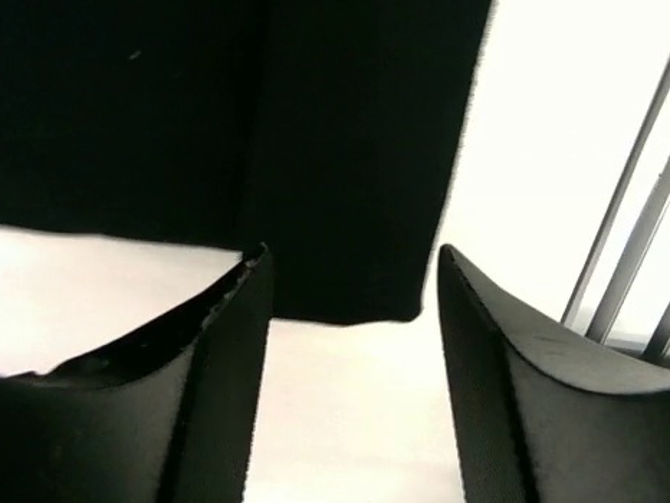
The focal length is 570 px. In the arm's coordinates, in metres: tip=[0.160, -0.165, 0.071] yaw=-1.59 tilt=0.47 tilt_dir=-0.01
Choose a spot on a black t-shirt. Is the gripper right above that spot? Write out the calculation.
Black t-shirt: at (176, 26)
Going straight down, the gripper lands at: (352, 169)
Offset right in the image ≈ -0.057 m
Offset up in the image ≈ 0.052 m
Image right, in the arm's axes = (cos(yaw), sin(yaw)) = (cos(-1.59), sin(-1.59)) = (-0.019, -1.000)
Image up, in the arm's axes = (-sin(yaw), cos(yaw)) = (1.000, -0.019)
Move = offset right × image right + offset up × image up = -0.057 × (-0.019, -1.000) + 0.052 × (1.000, -0.019) = (0.053, 0.056) m
New position = tip + move = (0.160, -0.165) + (0.053, 0.056) = (0.213, -0.109) m
Length of the move = √(0.053² + 0.056²) = 0.077 m
Lined up (within 0.02 m)? 0.077 ≥ 0.02, so no
